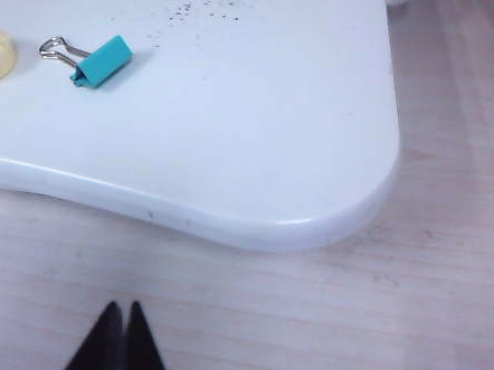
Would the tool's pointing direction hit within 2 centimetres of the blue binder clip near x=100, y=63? no
